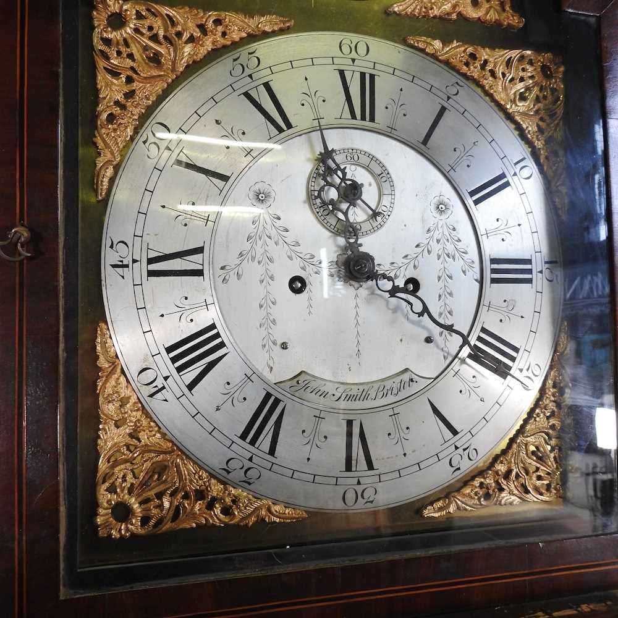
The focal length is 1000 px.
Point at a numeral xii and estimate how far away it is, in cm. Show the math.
Location: (363, 97)
Endpoints: (353, 71), (364, 120)
Span in the image = √((364 − 353)² + (120 − 71)²) = 50 px
True span ≈ 3.3 cm
Distance from the camera = focal length × true span / span in the image = 1000 × 3.3 / 50 = 66.0 cm
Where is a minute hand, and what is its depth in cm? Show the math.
Location: (448, 327)
Endpoints: (376, 274), (527, 389)
Span in the image = √((527 − 376)² + (389 − 274)²) = 190 px
True span ≈ 12.4 cm
Distance from the camera = focal length × true span / span in the image = 1000 × 12.4 / 190 = 65.3 cm
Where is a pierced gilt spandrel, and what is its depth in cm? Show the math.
Location: (157, 469)
Endpoints: (97, 392), (249, 525)
Span in the image = √((249 − 97)² + (525 − 392)²) = 202 px
True span ≈ 12.1 cm
Distance from the camera = focal length × true span / span in the image = 1000 × 12.1 / 202 = 59.9 cm
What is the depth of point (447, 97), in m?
0.668
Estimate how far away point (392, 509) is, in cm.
63.9
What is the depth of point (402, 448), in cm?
64.2
